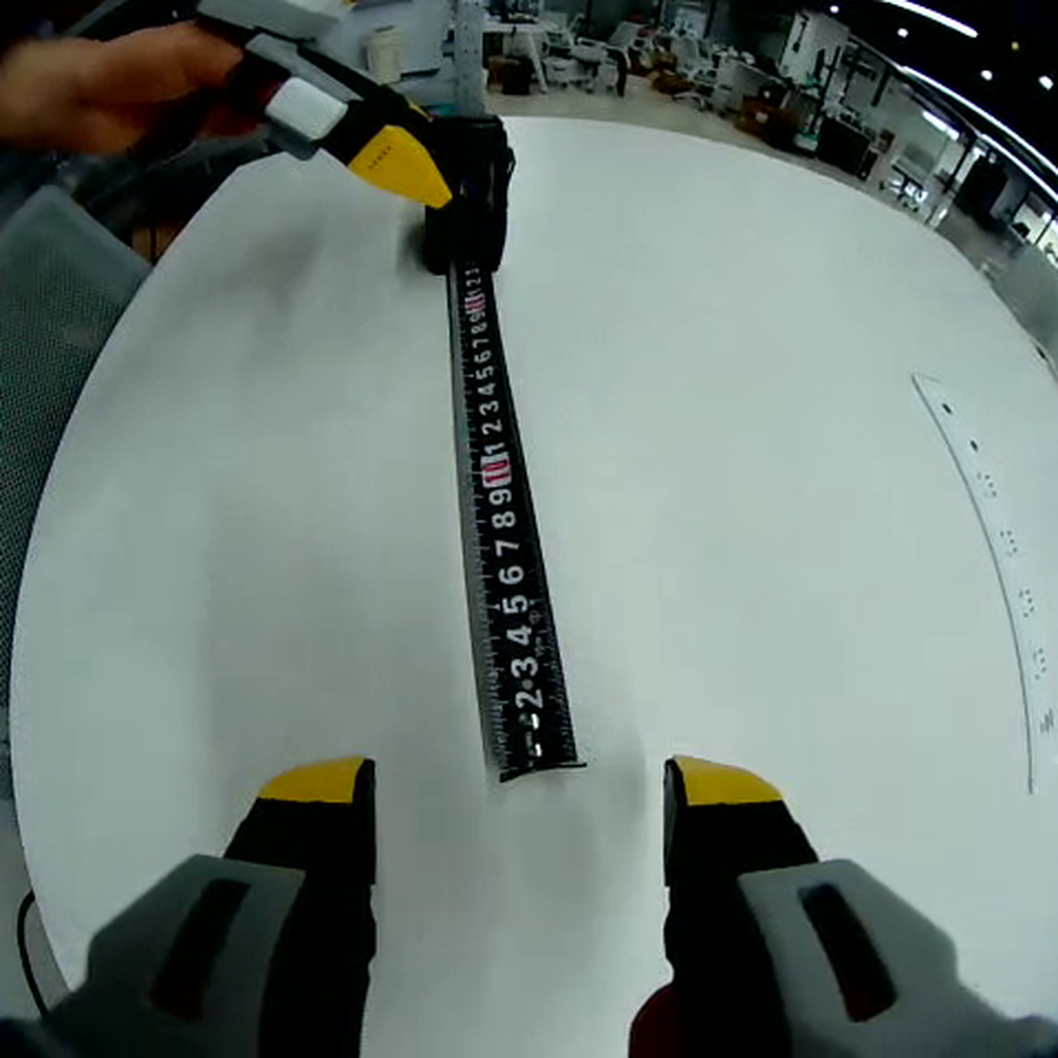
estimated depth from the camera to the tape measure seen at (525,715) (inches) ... 5
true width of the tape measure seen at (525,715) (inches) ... 1
